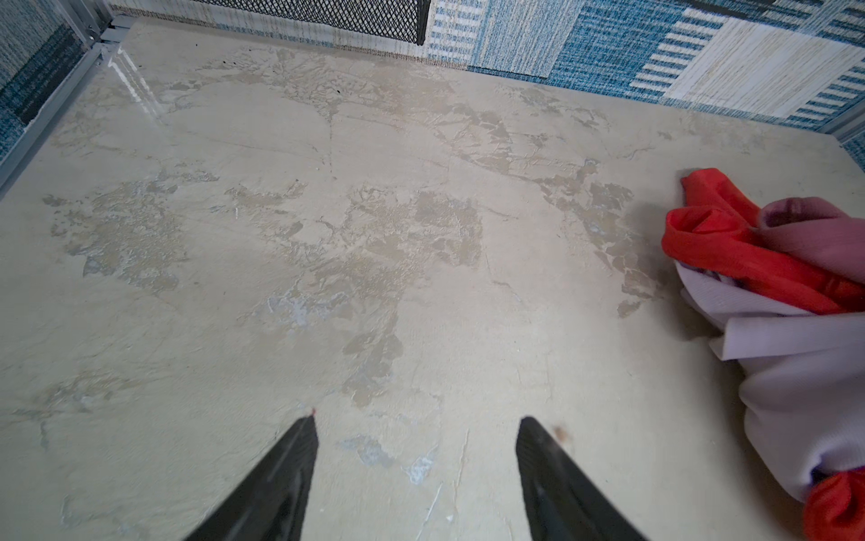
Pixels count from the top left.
Question: If the camera swivels sideways, in which direction, right or left, is the red cloth @ x=713, y=239 lost before it is ever centred?
Answer: left

Question: If every pixel's x were replaced by width minus x, which side would the pale lilac cloth @ x=773, y=329 land on, left or right?
Answer: left

